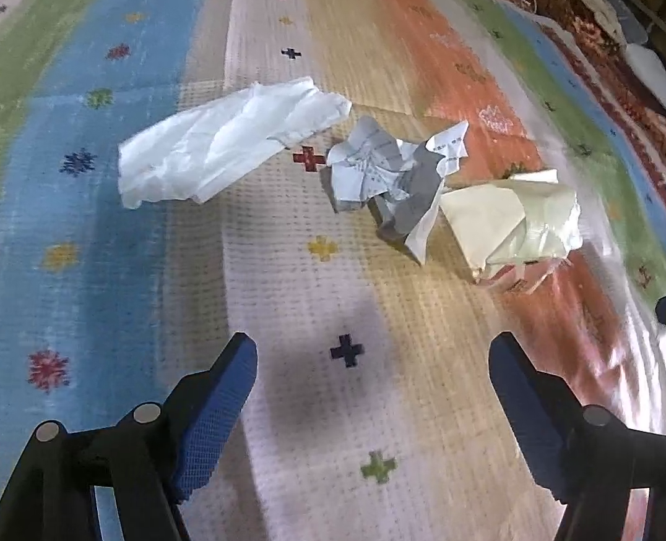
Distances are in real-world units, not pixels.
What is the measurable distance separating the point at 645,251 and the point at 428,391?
0.34 m

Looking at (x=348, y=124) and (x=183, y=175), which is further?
(x=348, y=124)

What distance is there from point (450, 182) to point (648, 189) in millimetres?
390

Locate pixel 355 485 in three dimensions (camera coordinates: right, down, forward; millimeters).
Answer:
(8, 96, 149)

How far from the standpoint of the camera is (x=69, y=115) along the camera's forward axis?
0.19 metres

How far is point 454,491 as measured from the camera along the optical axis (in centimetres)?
15.7

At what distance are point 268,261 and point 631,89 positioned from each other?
92.4 cm

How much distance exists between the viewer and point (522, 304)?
0.23 m

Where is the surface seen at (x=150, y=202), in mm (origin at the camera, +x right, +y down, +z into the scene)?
(-99, -34, 185)

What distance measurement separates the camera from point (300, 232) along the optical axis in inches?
8.00

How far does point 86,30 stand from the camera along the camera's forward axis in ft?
0.74

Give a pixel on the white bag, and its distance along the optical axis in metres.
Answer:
(224, 140), 0.198 metres

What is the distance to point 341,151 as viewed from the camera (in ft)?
0.71

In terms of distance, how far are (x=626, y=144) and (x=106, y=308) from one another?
2.149 ft

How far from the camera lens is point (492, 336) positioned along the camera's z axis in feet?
0.68

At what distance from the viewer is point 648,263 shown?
1.015ft

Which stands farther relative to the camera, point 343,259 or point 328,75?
point 328,75
